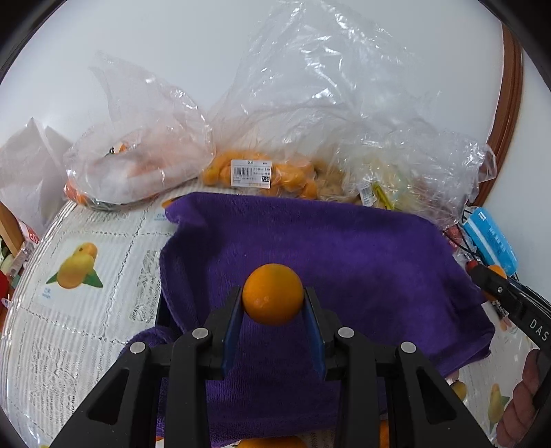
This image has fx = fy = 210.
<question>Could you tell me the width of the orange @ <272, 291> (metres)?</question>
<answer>The orange @ <272, 291>: about 0.031 m.</answer>
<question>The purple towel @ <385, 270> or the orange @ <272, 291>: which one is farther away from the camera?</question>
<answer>I'd go with the purple towel.</answer>
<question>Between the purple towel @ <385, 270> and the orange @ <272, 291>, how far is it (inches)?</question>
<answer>Estimated: 6.9 in.</answer>
